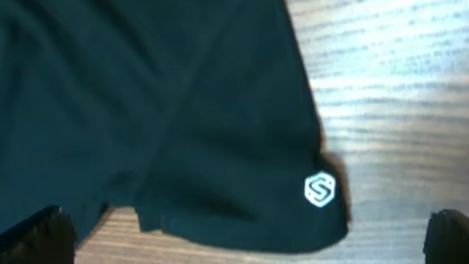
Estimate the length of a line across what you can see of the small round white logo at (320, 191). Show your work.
Real span ≈ 2.2 cm
Opposite edges: (320, 172), (320, 207)
Span in pixels = 207 − 172 = 35 px
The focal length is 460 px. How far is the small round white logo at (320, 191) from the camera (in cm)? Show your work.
Distance from the camera = focal length × real span ÷ span in pixels = 460 × 2.2 ÷ 35 = 28.9 cm
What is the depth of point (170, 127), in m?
0.319
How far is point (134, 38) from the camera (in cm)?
33.2
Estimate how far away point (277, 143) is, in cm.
28.9
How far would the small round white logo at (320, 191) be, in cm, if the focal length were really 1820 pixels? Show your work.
Distance from the camera = focal length × real span ÷ span in pixels = 1820 × 2.2 ÷ 35 = 114.4 cm
